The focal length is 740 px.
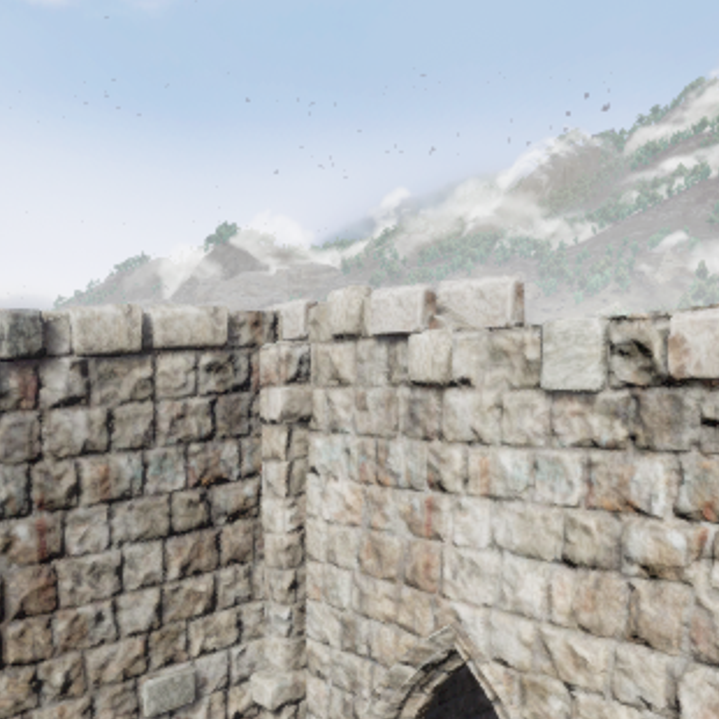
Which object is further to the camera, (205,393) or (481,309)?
(205,393)

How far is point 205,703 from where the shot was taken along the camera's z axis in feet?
22.0

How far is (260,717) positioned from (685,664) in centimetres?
451

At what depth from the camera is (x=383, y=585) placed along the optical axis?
6327 mm

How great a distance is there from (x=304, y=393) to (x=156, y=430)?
1443mm

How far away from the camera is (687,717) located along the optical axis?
4369 millimetres

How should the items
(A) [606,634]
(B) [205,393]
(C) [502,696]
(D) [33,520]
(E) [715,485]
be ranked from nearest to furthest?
(E) [715,485] → (A) [606,634] → (C) [502,696] → (D) [33,520] → (B) [205,393]

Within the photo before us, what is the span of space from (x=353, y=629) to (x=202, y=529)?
170 centimetres

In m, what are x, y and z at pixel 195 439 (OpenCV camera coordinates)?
(-1.51, 0.76, 6.76)

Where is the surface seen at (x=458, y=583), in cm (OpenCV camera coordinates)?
(78, 179, 571)

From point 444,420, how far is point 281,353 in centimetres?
186

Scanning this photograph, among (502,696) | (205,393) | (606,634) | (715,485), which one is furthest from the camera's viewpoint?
(205,393)

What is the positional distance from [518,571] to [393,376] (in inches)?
76.3

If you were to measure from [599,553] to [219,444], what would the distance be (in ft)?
11.8

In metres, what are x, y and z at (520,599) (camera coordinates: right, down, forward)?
(1.19, 1.77, 5.28)

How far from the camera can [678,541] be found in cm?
451

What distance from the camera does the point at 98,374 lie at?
6207mm

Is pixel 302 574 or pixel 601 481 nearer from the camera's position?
pixel 601 481

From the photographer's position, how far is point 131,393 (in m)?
6.37

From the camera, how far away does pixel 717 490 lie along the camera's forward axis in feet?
14.4

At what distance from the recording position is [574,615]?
4950 millimetres

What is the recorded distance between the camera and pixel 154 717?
20.9 feet
